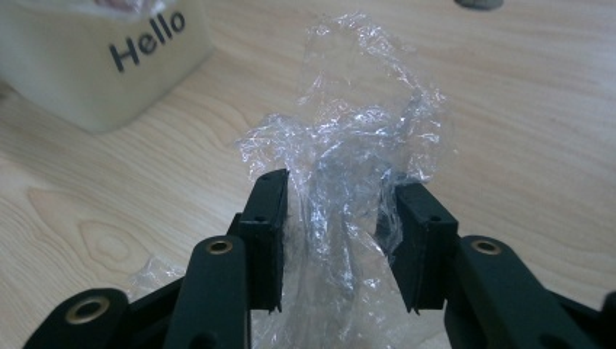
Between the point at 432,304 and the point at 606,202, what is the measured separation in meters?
0.179

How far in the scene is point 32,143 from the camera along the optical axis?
9.73 inches

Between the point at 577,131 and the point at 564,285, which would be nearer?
the point at 564,285

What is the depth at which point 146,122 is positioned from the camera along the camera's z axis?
0.825 ft

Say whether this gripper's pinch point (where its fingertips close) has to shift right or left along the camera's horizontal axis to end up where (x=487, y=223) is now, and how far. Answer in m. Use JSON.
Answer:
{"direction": "right", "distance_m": 0.095}

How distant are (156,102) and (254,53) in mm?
100

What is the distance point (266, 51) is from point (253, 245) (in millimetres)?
261

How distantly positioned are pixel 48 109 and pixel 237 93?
0.524 feet

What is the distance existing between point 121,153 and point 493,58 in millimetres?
310

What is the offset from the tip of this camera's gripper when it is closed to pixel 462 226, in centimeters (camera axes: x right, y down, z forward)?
(8.1, 2.3, 6.9)

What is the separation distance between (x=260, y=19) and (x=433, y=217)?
321 millimetres

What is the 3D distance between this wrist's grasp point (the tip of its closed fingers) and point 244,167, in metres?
0.118

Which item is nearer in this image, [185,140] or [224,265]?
[224,265]

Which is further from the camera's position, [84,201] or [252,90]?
[252,90]

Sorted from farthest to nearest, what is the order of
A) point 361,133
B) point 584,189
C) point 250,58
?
point 250,58 → point 584,189 → point 361,133

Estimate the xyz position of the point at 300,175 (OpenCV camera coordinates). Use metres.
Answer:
(-0.003, 0.000, 0.114)

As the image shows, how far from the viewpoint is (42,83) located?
0.222 m

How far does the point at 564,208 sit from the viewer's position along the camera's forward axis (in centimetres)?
18.3

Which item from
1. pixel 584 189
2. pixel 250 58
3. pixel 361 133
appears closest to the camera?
pixel 361 133

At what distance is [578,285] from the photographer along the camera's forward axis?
0.159 meters

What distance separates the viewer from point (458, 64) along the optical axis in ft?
0.874

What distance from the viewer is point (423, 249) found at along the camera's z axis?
0.074m

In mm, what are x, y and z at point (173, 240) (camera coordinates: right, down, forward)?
(-81, 40, 190)

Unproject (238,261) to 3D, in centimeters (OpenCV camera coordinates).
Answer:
(-1.4, 1.8, 6.4)

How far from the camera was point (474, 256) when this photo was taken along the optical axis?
65 millimetres

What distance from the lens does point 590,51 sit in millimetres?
264

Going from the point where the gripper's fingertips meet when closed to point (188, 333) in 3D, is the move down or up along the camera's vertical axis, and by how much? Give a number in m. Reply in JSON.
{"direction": "down", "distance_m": 0.017}
